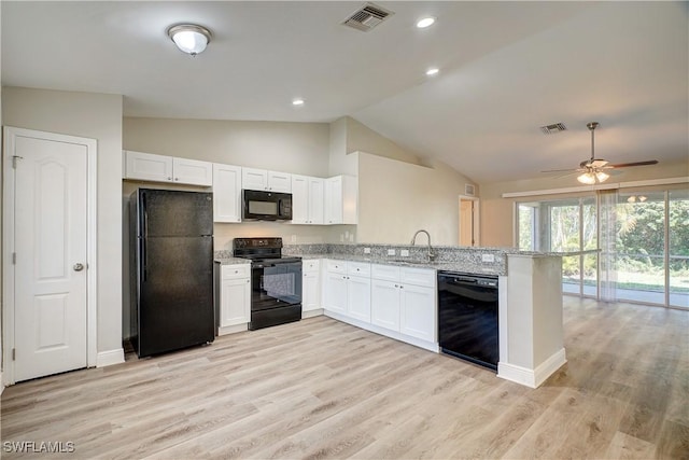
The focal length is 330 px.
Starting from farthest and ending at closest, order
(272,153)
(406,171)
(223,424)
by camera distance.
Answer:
(406,171) → (272,153) → (223,424)

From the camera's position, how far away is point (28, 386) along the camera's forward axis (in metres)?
2.75

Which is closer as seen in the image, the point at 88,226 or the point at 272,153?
the point at 88,226

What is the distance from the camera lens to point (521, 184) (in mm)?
7379

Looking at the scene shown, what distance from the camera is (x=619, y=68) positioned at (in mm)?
3604

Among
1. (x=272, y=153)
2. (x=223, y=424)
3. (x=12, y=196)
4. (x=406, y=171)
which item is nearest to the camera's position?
(x=223, y=424)

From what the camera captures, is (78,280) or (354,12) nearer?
(354,12)

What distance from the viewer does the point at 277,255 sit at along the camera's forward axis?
4.96 metres

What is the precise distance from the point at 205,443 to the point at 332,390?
100cm

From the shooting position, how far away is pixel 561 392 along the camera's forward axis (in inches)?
105

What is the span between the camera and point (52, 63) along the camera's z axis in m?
2.47

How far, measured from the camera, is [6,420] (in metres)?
2.25

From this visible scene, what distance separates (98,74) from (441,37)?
289cm

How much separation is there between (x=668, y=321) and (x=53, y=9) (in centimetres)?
739

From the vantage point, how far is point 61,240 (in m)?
2.96

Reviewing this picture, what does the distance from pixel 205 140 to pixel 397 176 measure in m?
3.23

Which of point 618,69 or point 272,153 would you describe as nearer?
point 618,69

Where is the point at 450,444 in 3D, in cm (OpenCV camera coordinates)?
(64, 130, 202)

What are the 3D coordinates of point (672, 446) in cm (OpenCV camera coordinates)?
(198, 130, 201)

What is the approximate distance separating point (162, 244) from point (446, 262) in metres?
3.09

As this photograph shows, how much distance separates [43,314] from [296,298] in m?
2.64

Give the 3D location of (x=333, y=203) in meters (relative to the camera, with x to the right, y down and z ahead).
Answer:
(-0.18, -0.44, 5.44)

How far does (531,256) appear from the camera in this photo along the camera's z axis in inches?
108
